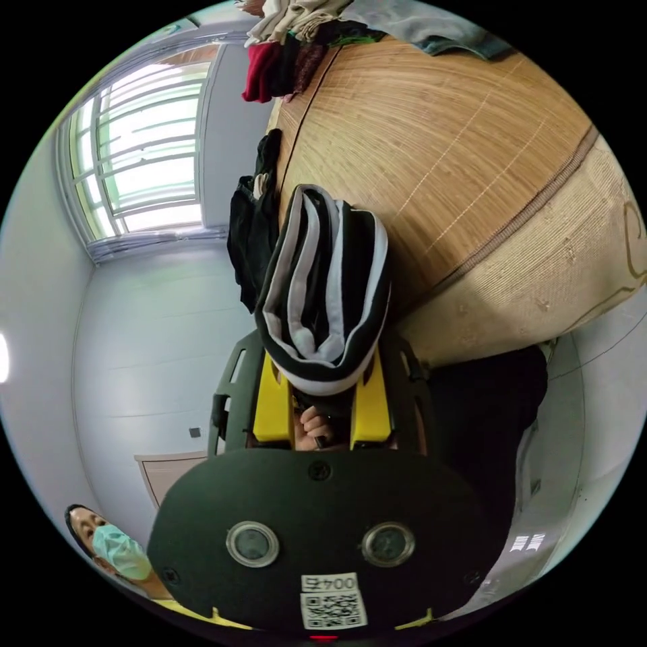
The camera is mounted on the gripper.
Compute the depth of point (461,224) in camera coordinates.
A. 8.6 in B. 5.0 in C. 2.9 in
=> B
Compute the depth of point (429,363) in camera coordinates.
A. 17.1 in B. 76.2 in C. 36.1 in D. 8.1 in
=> D
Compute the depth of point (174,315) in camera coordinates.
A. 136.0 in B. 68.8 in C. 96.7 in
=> B
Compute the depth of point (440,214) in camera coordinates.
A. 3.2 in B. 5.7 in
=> B
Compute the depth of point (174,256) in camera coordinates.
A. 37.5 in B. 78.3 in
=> B
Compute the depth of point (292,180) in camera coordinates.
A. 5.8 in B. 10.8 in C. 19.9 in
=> C
